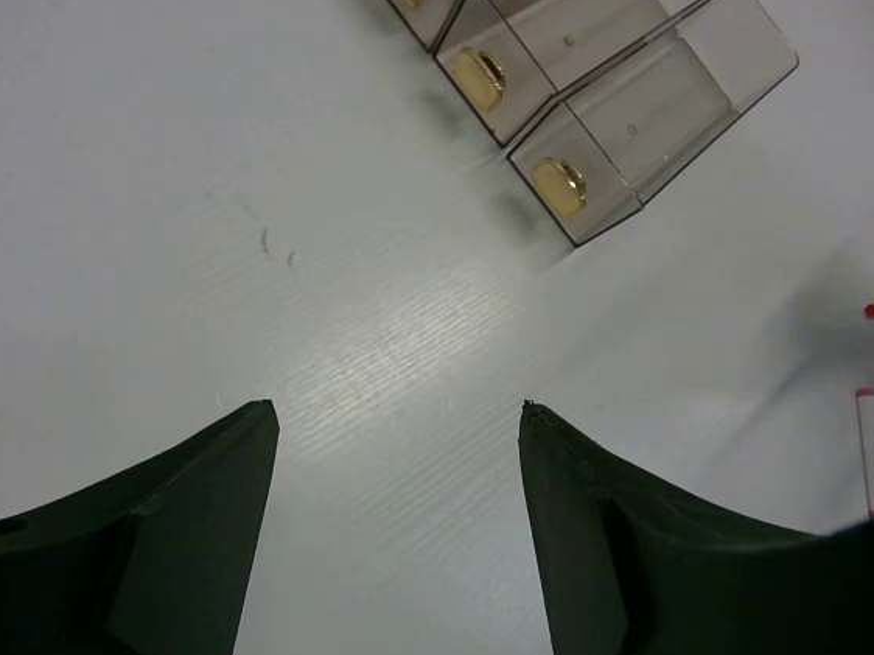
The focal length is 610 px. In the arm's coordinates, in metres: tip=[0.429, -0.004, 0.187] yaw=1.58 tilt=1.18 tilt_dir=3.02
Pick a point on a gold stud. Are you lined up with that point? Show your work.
Gold stud: pixel (560, 185)
Going straight down, the gripper lands at: (303, 475)
Gap right in the picture ≈ 0.141 m
Gap up in the picture ≈ 0.169 m
Picture right, in the arm's axes = (cos(yaw), sin(yaw)) = (cos(1.58), sin(1.58)) = (-0.009, 1.000)
Picture up, in the arm's axes = (-sin(yaw), cos(yaw)) = (-1.000, -0.009)
Move = gap right · picture right + gap up · picture up = 0.141 · (-0.009, 1.000) + 0.169 · (-1.000, -0.009) = (-0.170, 0.139) m
Goal = tip + move = (0.429, -0.004) + (-0.170, 0.139) = (0.259, 0.135) m
Length of the move = √((-0.170)² + 0.139²) = 0.220 m
Lined up (within 0.02 m)? 0.220 ≥ 0.02, so no
